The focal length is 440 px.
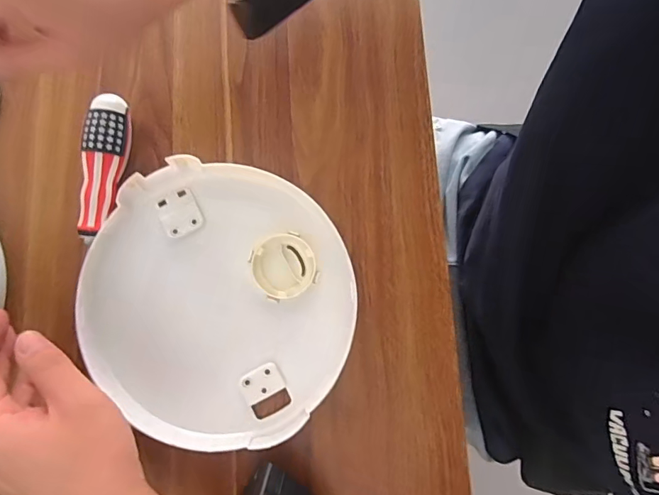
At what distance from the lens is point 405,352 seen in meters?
0.362

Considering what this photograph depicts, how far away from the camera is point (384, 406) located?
35.7 cm

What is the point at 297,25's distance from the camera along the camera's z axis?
382mm

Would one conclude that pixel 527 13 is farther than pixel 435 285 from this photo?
Yes

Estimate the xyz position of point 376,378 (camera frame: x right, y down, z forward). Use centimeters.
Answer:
(3.5, 9.9, 35.6)

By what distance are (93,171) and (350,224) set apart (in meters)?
0.207

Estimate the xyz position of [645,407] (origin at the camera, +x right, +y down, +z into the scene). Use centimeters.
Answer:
(16.7, 8.4, 26.0)

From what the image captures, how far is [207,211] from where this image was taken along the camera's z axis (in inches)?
14.19

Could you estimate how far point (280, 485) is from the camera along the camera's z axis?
0.316 m

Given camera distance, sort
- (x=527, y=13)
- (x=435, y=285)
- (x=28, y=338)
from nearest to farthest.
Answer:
1. (x=28, y=338)
2. (x=435, y=285)
3. (x=527, y=13)

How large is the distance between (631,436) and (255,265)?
25.4 centimetres

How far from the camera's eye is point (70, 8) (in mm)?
238

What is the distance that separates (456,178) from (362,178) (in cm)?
15.2

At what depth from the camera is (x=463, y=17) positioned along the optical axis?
0.440 meters

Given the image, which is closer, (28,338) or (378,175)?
(28,338)

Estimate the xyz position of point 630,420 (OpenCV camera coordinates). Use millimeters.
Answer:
(165, 94, 269)

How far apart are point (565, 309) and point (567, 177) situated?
0.087m

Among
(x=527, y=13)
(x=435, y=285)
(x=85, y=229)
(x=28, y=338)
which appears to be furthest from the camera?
(x=527, y=13)

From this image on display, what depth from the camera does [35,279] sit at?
350 millimetres

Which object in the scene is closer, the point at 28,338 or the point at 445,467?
the point at 28,338

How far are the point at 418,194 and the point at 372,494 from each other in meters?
0.236

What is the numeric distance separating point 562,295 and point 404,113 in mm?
186

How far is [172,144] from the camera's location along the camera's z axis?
366 mm
